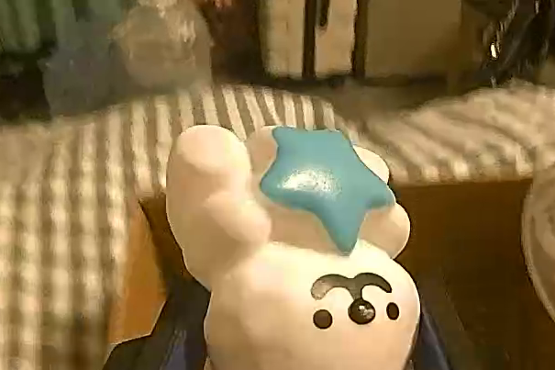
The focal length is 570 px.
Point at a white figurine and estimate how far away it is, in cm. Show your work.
Position in the image: (289, 220)
Edges: (209, 304), (414, 285)
Size in pixels = √((414 - 209)² + (304 - 285)²) = 206 px
True size ≈ 3.6 cm
Distance from the camera = focal length × true size / size in pixels = 570 × 3.6 / 206 = 10.0 cm
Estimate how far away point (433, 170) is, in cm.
35.4
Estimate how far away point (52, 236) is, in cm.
31.6
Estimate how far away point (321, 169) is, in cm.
10.6
